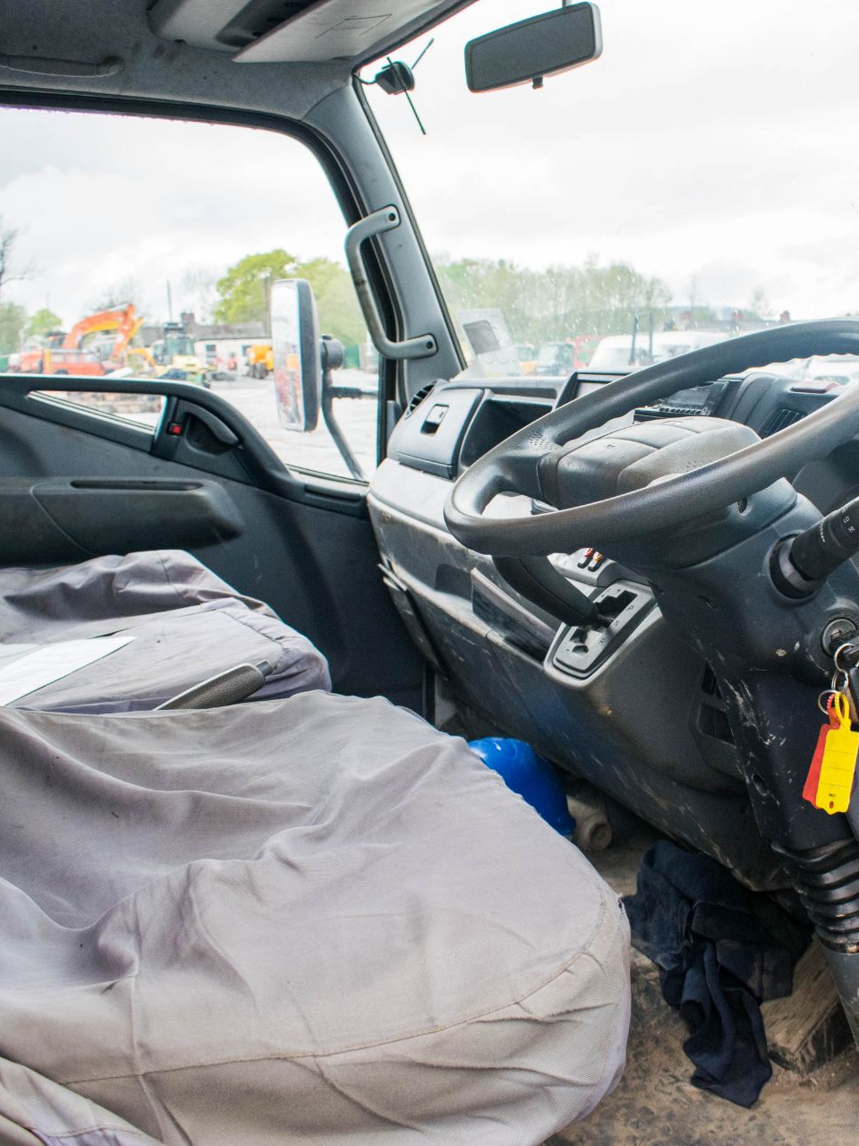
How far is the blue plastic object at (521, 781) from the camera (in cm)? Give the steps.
Opposite edges: (472, 740), (571, 836)
Actual size ≈ 26.7 cm
Size in pixels = √((571 − 472)² + (836 − 740)²) = 138 px
Focal length ≈ 1180 px
Distance = focal length × actual size / size in pixels = 1180 × 26.7 / 138 = 228.3 cm
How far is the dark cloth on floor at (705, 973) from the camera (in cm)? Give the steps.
Opposite edges: (772, 899), (693, 1084)
Actual size ≈ 29.9 cm
Size in pixels = √((772 − 693)² + (1084 − 899)²) = 201 px
Distance = focal length × actual size / size in pixels = 1180 × 29.9 / 201 = 175.5 cm
